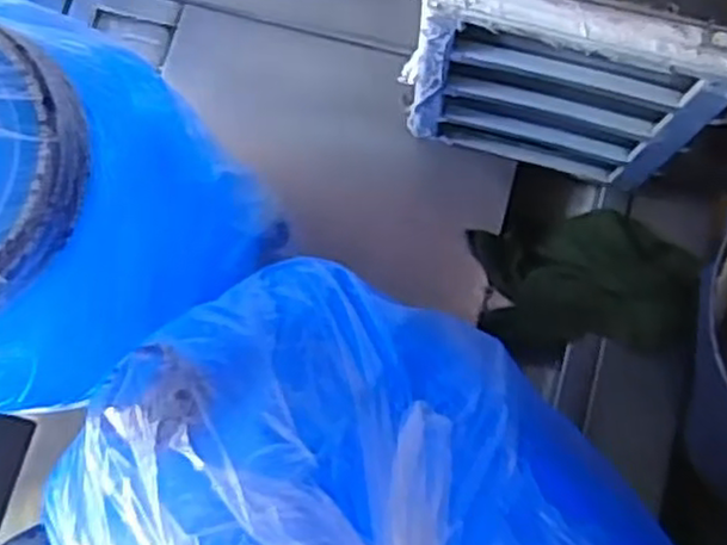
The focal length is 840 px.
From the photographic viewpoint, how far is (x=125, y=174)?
13.99 inches

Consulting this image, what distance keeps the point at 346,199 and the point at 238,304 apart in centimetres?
41.4

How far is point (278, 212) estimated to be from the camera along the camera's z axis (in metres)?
0.641

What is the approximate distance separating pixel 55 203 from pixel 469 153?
1.565ft

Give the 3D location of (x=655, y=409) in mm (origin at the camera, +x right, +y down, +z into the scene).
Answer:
(242, 113, 690)

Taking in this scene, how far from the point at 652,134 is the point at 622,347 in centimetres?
20.3

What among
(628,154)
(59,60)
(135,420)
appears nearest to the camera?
(135,420)

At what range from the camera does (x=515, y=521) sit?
34.4cm

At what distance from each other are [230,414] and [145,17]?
0.572 meters

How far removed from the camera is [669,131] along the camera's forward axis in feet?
1.862

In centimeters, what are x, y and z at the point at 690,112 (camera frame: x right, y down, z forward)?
(21.4, -10.4, 53.0)

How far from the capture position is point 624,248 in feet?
2.320

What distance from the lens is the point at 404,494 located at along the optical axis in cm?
31.3

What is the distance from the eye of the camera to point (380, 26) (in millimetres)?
756

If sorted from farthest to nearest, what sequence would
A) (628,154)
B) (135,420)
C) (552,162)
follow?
(552,162)
(628,154)
(135,420)

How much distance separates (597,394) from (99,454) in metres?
0.494

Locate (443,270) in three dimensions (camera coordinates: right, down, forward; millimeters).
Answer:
(70, -2, 730)

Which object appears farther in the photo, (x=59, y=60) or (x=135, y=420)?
(x=59, y=60)

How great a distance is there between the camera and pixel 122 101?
350 millimetres

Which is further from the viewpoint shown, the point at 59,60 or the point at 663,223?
the point at 663,223

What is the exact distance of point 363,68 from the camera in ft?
2.466

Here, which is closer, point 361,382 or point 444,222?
point 361,382

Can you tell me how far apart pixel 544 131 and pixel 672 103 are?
0.455ft
